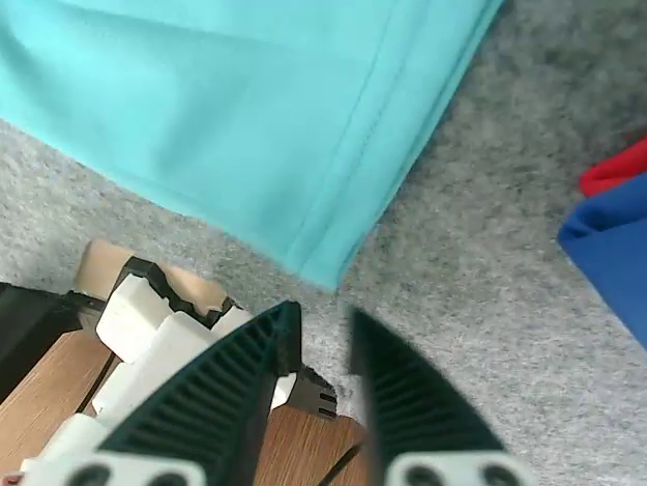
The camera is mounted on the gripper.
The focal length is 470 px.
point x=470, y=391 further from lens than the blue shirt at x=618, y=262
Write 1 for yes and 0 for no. 1
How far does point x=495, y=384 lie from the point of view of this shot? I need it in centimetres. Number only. 18.9
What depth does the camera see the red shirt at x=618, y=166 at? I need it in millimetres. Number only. 112
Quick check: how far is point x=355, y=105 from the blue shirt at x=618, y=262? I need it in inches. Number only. 2.9
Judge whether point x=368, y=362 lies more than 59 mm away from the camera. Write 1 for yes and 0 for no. 1
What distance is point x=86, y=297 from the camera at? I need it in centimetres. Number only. 26.8
